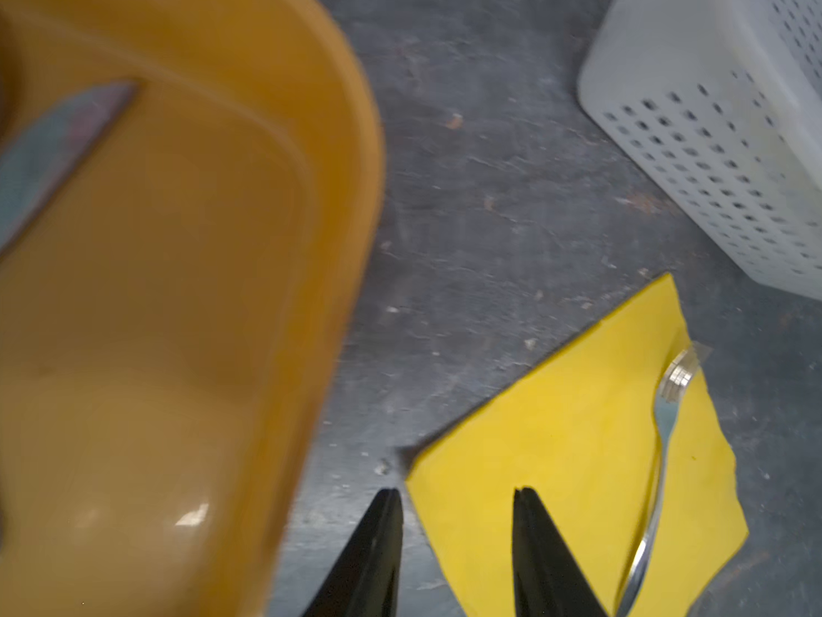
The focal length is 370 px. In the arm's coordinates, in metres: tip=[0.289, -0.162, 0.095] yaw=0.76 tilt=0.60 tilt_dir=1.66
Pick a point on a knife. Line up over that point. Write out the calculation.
Knife: pixel (38, 162)
Where the gripper would land: (378, 416)
Offset right in the picture ≈ -0.112 m
Offset up in the picture ≈ 0.093 m
Picture right, in the arm's axes = (cos(yaw), sin(yaw)) = (cos(0.76), sin(0.76)) = (0.725, 0.689)
Picture up, in the arm's axes = (-sin(yaw), cos(yaw)) = (-0.689, 0.725)
Move = offset right * picture right + offset up * picture up = -0.112 * (0.725, 0.689) + 0.093 * (-0.689, 0.725) = (-0.145, -0.010) m
Goal = tip + move = (0.289, -0.162) + (-0.145, -0.010) = (0.144, -0.172) m
Length of the move = sqrt((-0.145)^2 + (-0.010)^2) = 0.145 m
Lined up before moving (within 0.02 m)? 0.145 >= 0.02, so no
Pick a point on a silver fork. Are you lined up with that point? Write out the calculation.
Silver fork: pixel (683, 370)
Where the gripper would land: (378, 416)
Offset right in the picture ≈ 0.197 m
Offset up in the picture ≈ 0.006 m
Picture right, in the arm's axes = (cos(yaw), sin(yaw)) = (cos(0.76), sin(0.76)) = (0.725, 0.689)
Picture up, in the arm's axes = (-sin(yaw), cos(yaw)) = (-0.689, 0.725)
Move = offset right * picture right + offset up * picture up = 0.197 * (0.725, 0.689) + 0.006 * (-0.689, 0.725) = (0.139, 0.140) m
Goal = tip + move = (0.289, -0.162) + (0.139, 0.140) = (0.428, -0.022) m
Length of the move = sqrt(0.139^2 + 0.140^2) = 0.197 m
Lined up (within 0.02 m)? 0.197 >= 0.02, so no
